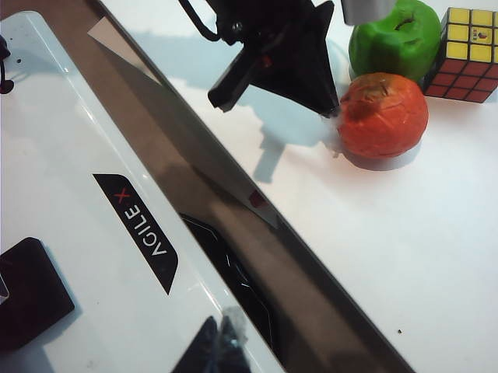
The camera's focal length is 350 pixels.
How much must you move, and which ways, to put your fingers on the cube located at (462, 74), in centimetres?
right by 19.0, up by 0.1 and forward by 26.4

